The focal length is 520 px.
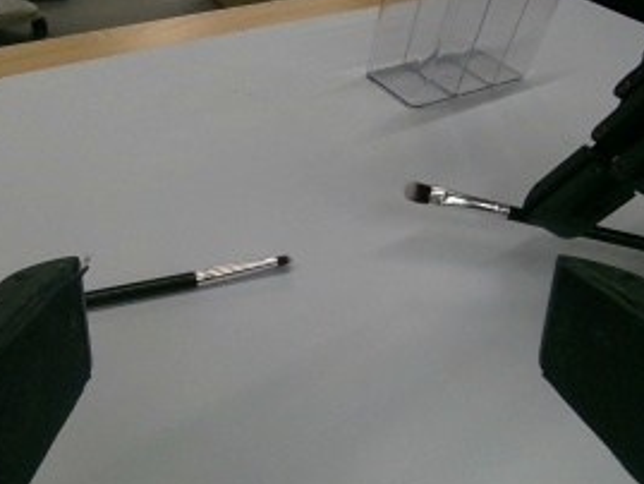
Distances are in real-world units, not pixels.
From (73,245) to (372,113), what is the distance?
22.5 centimetres

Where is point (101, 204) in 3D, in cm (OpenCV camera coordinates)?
(-12.1, -2.0, 27.3)

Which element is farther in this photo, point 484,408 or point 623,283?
point 484,408

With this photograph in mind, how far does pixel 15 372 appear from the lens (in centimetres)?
6.7

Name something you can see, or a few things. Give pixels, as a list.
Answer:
- silver band (231, 269)

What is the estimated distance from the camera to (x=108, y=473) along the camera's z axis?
17.6 cm

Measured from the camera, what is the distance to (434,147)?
1.176 ft

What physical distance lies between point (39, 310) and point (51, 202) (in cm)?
22.4

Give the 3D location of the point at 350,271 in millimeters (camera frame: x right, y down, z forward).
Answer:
(13, 15, 265)

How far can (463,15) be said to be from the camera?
351 mm

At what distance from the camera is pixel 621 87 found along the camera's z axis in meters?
0.262

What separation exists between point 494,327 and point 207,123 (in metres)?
0.217

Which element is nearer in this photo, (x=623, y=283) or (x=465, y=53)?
(x=623, y=283)

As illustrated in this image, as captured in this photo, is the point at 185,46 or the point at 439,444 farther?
the point at 185,46

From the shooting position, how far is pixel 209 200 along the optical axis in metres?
0.288

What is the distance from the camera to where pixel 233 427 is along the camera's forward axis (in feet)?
0.647

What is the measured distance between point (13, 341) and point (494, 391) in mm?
204

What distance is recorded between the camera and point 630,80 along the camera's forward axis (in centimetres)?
25.6
